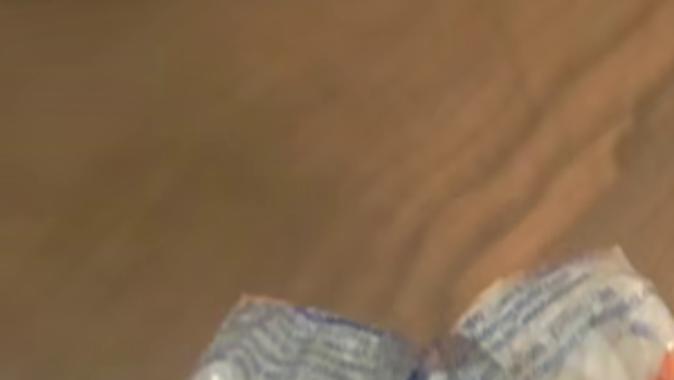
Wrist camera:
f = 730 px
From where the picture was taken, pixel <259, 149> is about 25.8 cm away.
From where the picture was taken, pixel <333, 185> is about 26.5 cm away.
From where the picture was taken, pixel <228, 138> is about 25.4 cm away.
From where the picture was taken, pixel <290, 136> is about 26.1 cm away.
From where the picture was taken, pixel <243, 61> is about 25.7 cm away.
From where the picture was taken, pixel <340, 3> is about 26.8 cm away.
